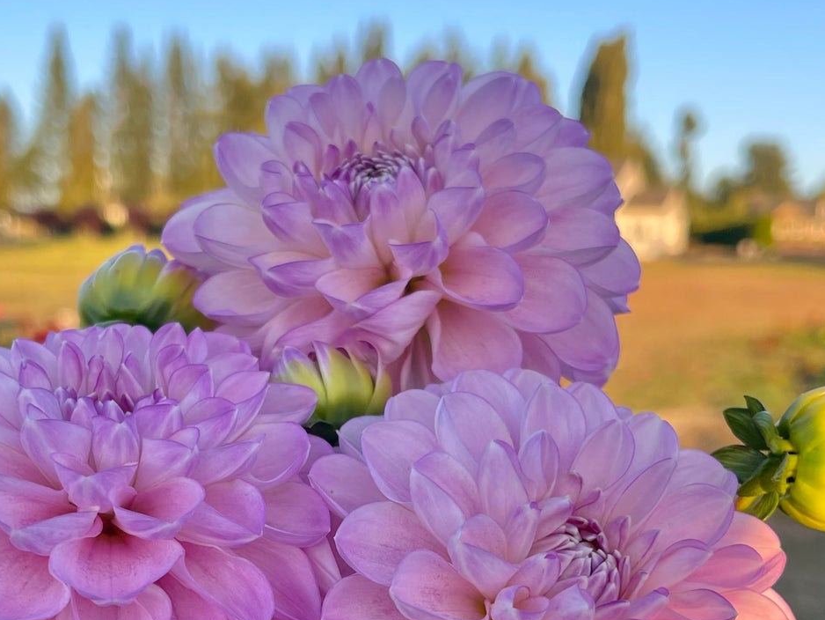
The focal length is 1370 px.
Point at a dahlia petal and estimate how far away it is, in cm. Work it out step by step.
Location: (113, 564)
Edges: (52, 571), (181, 556)
Apparent span = sqrt((181 - 52)^2 + (571 - 556)^2) = 130 px
Actual span: about 2.4 cm
Depth = focal length * actual span / apparent span = 1370 * 2.4 / 130 = 25.3 cm
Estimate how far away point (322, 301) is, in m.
0.314
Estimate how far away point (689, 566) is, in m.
0.261
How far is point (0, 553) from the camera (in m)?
0.256
